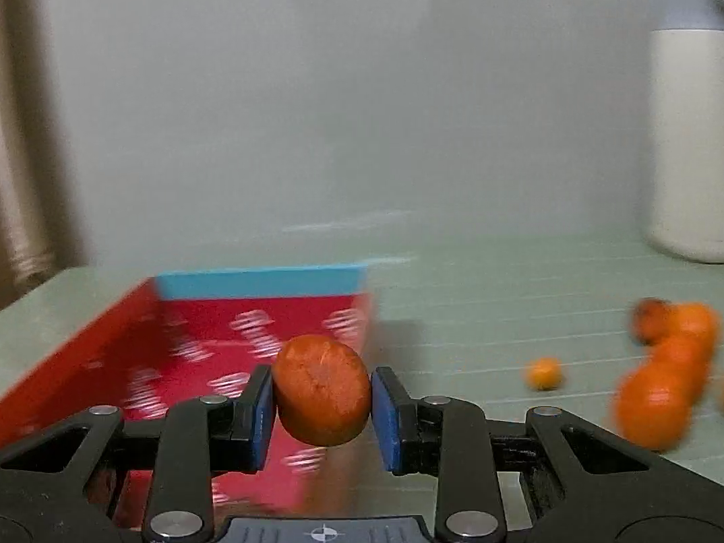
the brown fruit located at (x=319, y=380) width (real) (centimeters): 2.6
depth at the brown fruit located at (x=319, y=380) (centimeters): 12.9
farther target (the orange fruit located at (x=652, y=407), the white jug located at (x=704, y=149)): white jug
